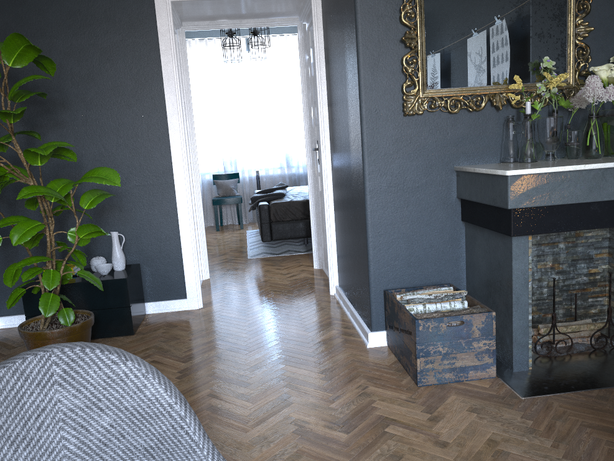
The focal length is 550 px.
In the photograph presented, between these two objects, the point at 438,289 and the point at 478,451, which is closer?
the point at 478,451

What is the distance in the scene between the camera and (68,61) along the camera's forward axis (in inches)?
149

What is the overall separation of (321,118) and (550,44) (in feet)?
5.25

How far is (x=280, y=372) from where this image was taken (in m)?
2.83

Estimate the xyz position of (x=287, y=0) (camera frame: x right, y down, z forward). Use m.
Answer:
(-0.15, -1.75, 4.23)

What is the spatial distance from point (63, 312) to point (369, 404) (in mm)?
1637

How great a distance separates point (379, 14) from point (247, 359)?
196 cm

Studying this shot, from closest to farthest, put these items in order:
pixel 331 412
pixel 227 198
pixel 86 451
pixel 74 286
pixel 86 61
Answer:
pixel 86 451, pixel 331 412, pixel 74 286, pixel 86 61, pixel 227 198

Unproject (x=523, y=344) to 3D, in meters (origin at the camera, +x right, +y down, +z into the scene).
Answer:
(1.03, 0.54, 2.62)

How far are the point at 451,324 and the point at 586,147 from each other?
1142 millimetres

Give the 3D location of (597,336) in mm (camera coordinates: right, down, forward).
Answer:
(1541, 563, 2916)

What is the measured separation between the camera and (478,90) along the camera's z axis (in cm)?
295

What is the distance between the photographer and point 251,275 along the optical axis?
5048 mm

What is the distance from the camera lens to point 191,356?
3.15 meters

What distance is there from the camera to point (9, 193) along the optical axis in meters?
3.86

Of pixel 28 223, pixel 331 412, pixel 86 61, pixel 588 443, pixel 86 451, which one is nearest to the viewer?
pixel 86 451

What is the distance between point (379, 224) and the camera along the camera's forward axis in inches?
119

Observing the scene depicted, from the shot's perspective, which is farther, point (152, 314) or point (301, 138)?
point (301, 138)

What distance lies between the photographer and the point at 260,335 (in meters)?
3.41

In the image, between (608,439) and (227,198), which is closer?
(608,439)

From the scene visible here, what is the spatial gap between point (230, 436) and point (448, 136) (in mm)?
1888

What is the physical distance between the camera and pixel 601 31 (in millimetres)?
3010

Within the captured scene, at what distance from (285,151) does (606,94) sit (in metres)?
6.13
